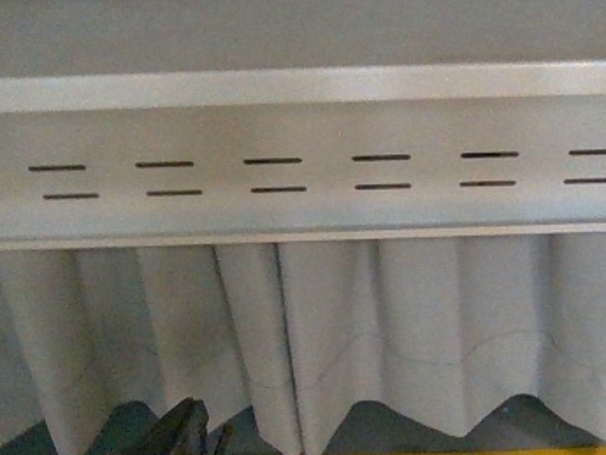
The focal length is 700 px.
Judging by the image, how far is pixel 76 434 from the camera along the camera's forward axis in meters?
0.74

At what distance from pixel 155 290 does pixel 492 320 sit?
0.34 meters

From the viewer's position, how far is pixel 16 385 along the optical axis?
0.79 m

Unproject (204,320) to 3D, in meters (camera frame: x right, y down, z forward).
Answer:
(-0.098, 0.095, 0.733)

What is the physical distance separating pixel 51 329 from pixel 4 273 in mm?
70

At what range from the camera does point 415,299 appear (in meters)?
0.68

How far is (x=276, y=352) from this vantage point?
686 mm

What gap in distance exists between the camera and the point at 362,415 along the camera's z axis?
2.596 feet

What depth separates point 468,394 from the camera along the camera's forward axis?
0.67 m

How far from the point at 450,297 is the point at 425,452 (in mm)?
209

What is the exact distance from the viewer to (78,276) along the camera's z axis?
2.411 feet

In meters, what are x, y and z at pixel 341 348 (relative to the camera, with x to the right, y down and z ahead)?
(0.041, 0.124, 0.716)

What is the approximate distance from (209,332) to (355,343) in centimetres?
15.0

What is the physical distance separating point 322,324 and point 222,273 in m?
0.11

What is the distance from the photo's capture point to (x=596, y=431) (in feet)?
1.99

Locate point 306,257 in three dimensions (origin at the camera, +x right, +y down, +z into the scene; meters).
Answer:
(0.005, 0.027, 0.631)

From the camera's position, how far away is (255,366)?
0.69m
